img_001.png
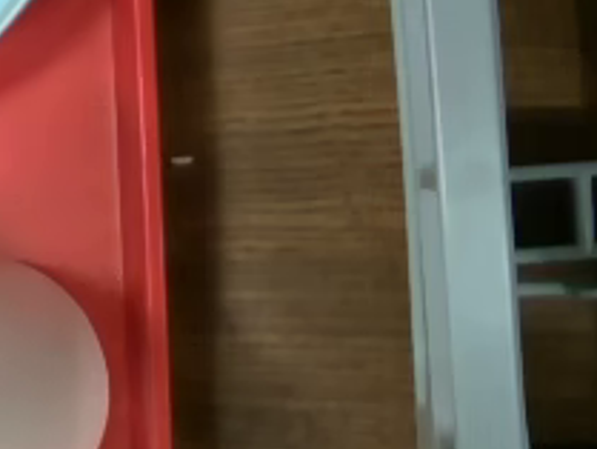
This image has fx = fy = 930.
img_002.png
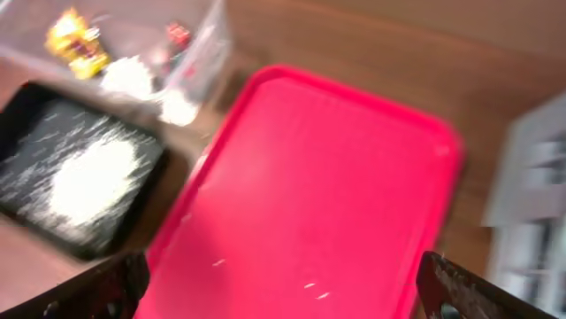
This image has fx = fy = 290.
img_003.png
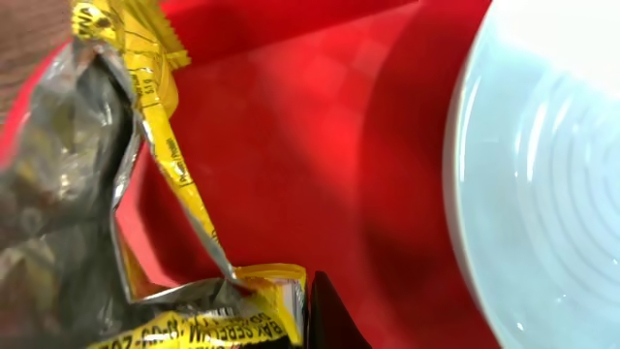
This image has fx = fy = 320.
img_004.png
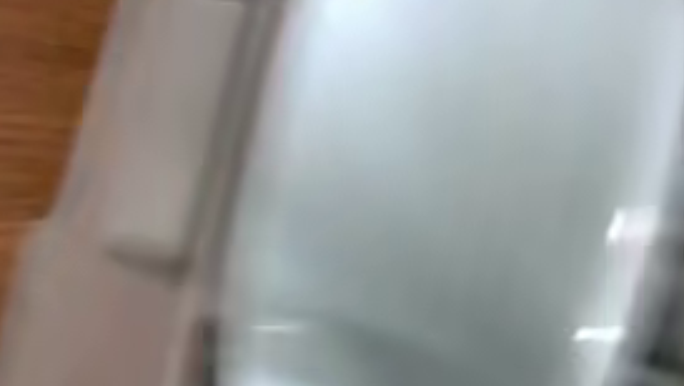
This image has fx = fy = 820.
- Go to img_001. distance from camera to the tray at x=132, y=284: 25 cm
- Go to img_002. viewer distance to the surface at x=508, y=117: 38 cm
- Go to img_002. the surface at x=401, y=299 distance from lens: 32 cm
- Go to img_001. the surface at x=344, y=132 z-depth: 25 cm
